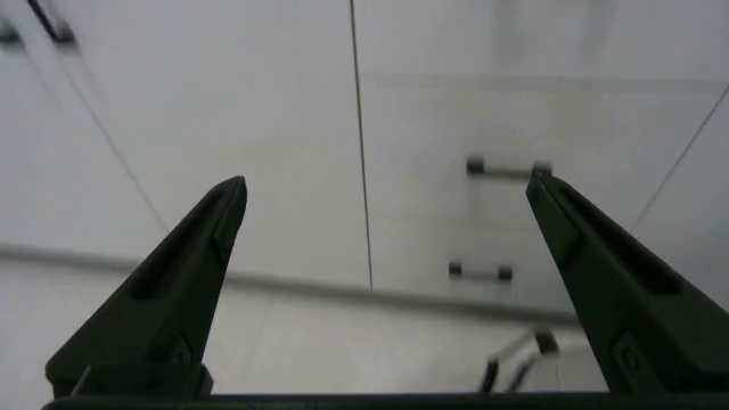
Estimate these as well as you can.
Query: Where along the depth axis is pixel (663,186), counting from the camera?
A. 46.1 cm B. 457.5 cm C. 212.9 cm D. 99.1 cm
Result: A.
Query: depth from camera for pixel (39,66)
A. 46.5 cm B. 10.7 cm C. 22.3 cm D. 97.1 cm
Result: A.
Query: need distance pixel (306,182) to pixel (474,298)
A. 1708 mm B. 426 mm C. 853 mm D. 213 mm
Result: B.
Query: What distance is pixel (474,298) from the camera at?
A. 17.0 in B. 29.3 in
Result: B.
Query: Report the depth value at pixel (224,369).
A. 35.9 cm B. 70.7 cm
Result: B.
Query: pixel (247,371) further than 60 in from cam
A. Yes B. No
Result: B.
